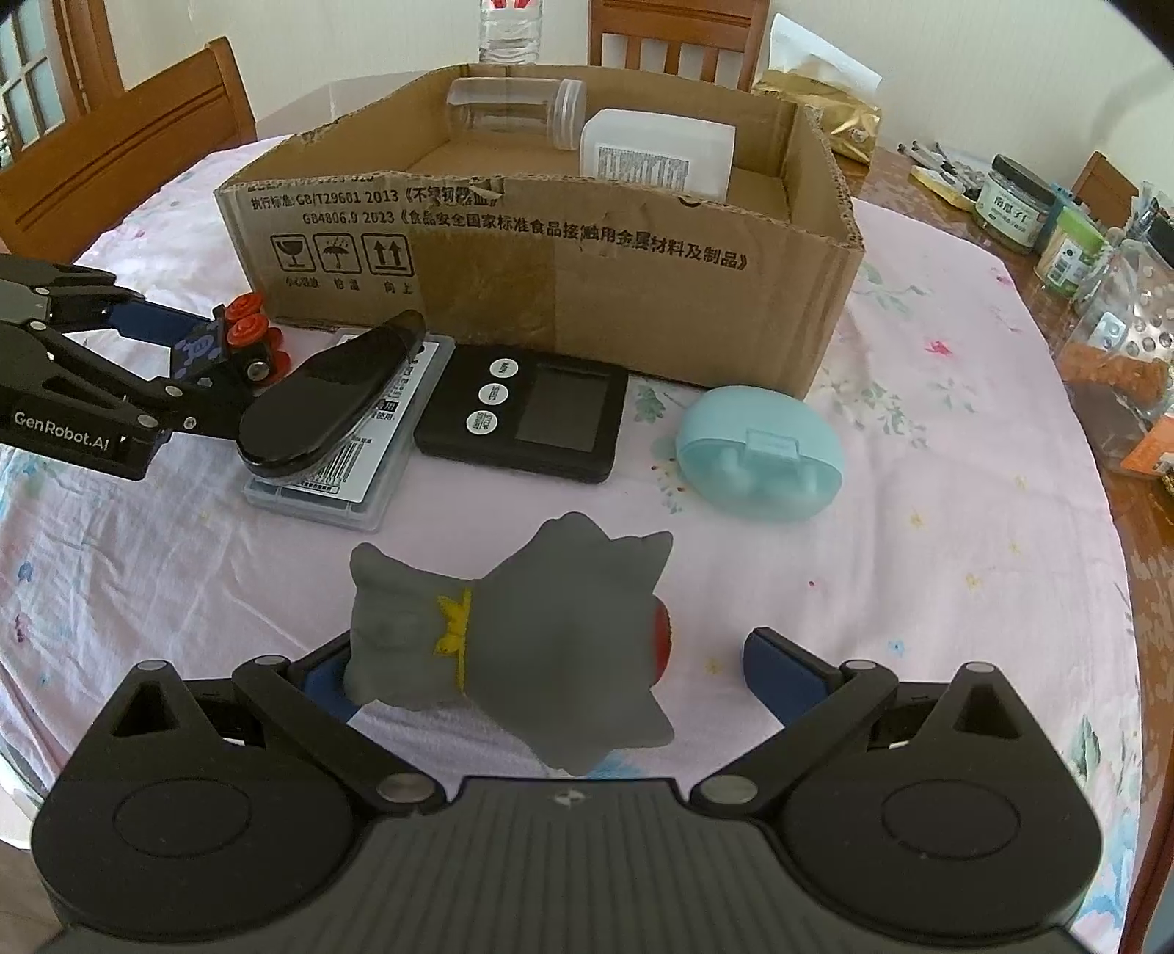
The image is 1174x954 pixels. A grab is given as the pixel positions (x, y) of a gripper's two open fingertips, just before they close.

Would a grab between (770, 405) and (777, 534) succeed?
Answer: No

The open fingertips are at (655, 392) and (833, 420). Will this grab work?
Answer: No

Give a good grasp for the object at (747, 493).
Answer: [[649, 448], [851, 471]]

